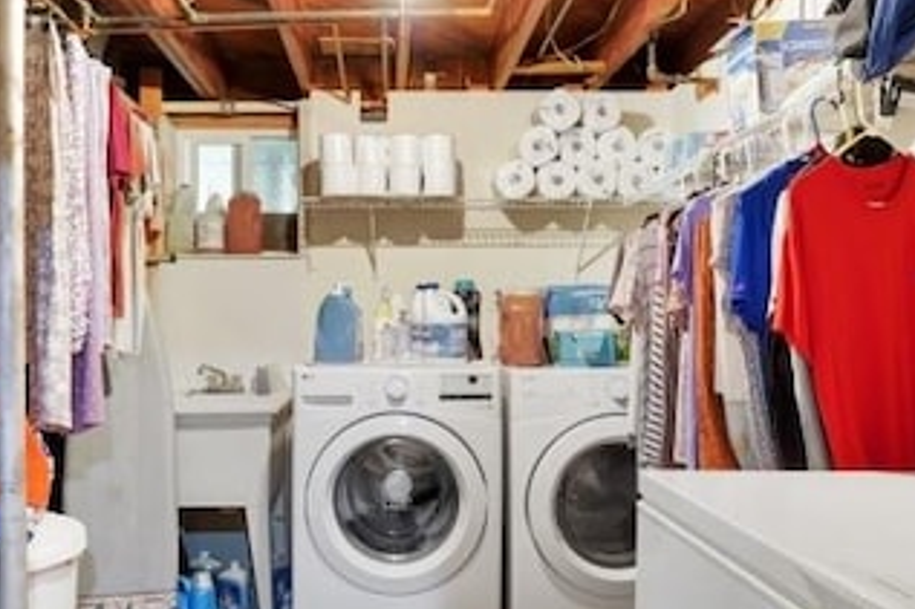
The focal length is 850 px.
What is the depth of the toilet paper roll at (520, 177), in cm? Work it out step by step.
Edges: (494, 175), (542, 175)
Physical span ≈ 19.8 cm
Apparent span = 542 − 494 = 48 px
Depth = focal length × physical span ÷ apparent span = 850 × 19.8 ÷ 48 = 350.6 cm
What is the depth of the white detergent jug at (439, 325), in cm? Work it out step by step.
Edges: (438, 283), (438, 359)
Physical span ≈ 29.5 cm
Apparent span = 359 − 283 = 76 px
Depth = focal length × physical span ÷ apparent span = 850 × 29.5 ÷ 76 = 329.9 cm
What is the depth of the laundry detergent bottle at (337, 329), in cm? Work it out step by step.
Edges: (339, 285), (338, 363)
Physical span ≈ 32.5 cm
Apparent span = √((339 − 338)² + (363 − 285)²) = 78 px
Depth = focal length × physical span ÷ apparent span = 850 × 32.5 ÷ 78 = 354.2 cm
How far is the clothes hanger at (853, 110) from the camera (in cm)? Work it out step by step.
Edges: (852, 63), (841, 161)
Physical span ≈ 18.8 cm
Apparent span = √((852 − 841)² + (161 − 63)²) = 99 px
Depth = focal length × physical span ÷ apparent span = 850 × 18.8 ÷ 99 = 161.4 cm
